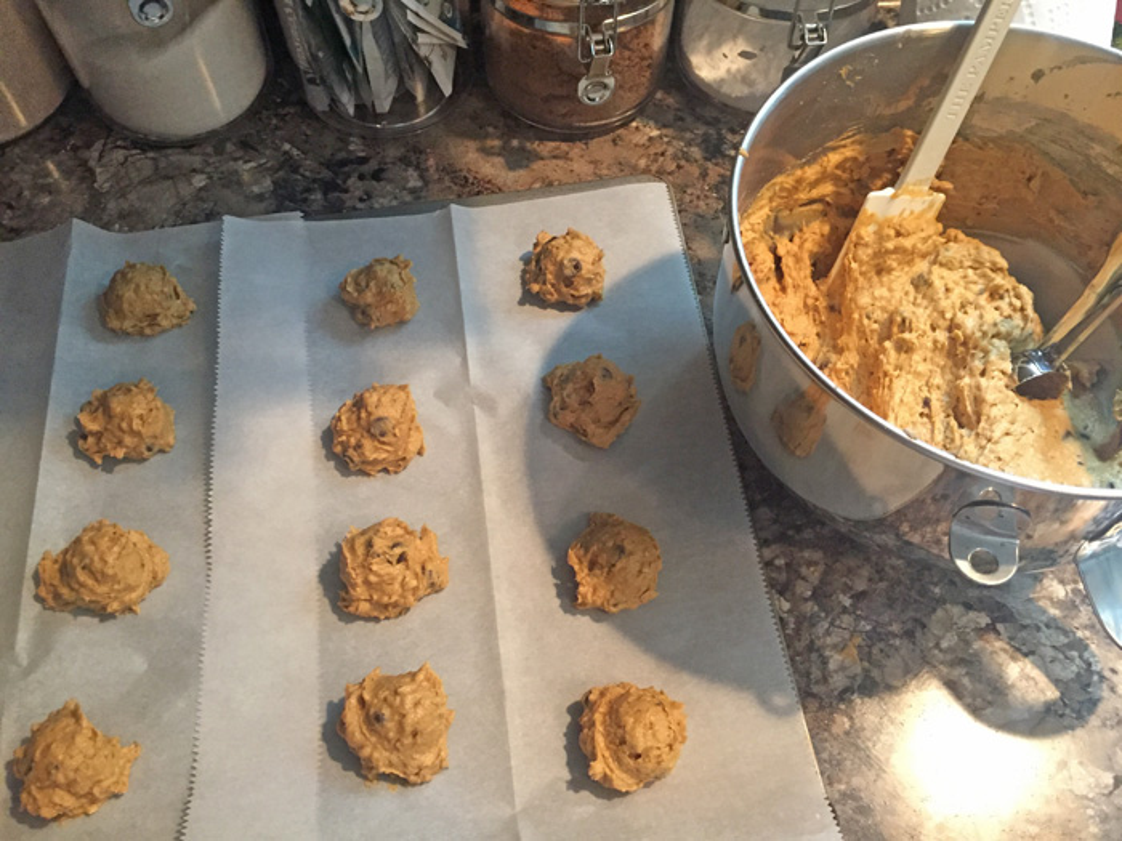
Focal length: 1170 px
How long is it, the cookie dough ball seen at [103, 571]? 5.0 cm
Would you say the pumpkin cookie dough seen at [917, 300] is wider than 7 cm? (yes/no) yes
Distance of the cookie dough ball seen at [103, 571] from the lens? 43.5 cm
